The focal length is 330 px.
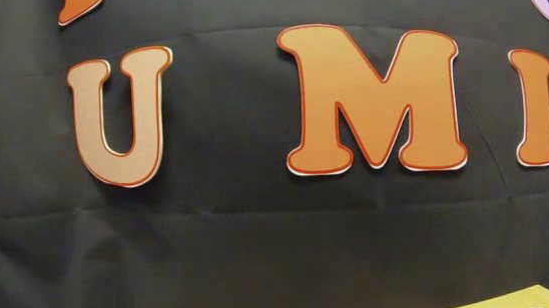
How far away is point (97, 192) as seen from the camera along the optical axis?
26.41 inches

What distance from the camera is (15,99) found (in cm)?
59.4

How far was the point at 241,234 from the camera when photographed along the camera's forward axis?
0.627 metres

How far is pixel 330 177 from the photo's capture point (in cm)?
61.7

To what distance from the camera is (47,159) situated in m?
0.639

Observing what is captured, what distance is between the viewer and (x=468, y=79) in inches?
24.43

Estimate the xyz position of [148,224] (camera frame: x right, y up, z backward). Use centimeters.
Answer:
(-27.2, -17.1, -64.1)

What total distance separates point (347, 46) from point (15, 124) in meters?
0.784

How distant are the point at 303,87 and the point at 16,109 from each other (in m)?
0.676

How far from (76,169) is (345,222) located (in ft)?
2.093

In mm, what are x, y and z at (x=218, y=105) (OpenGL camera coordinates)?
(-106, 110, -618)

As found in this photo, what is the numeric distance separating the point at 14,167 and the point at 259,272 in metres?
0.650

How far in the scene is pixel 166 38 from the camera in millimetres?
631

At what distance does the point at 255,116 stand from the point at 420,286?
56.8cm

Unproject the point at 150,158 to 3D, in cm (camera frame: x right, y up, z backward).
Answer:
(-24.8, -0.6, -61.3)

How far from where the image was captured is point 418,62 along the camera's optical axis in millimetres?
616

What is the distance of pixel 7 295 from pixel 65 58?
73.8 centimetres

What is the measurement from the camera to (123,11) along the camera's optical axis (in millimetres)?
649
